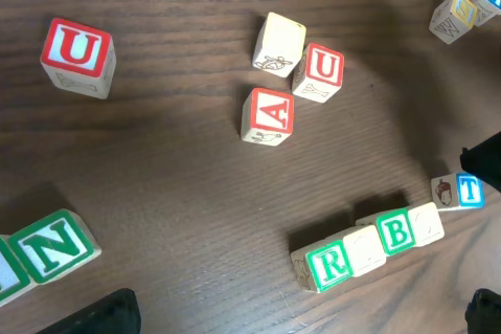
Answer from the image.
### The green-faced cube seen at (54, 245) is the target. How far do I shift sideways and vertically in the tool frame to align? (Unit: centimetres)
12.6 centimeters left / 3.0 centimeters down

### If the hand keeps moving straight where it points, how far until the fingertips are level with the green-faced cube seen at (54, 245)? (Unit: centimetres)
7.2 centimeters

